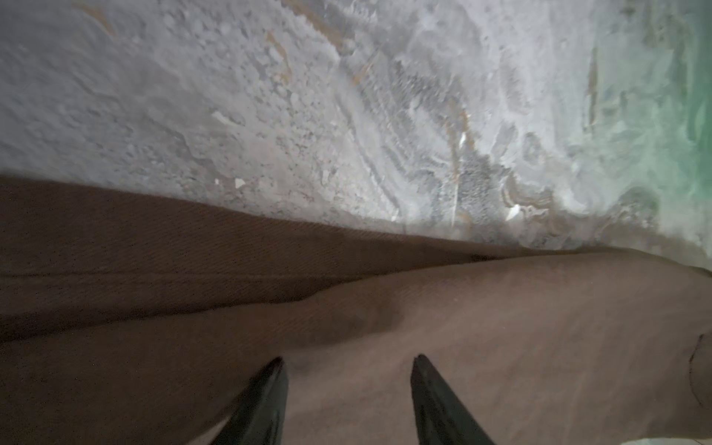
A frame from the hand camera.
Is moving up or moving down in the wrist cam view what aims the gripper at the brown cloth @ (x=157, y=295)? -> Up
Find the left/right offset of the brown cloth @ (x=157, y=295) relative to the tips of the gripper. Use meters. Roughly is fine. -> 0.07 m left
depth of the brown cloth @ (x=157, y=295)
Use meters. Roughly is fine. -> 0.09 m
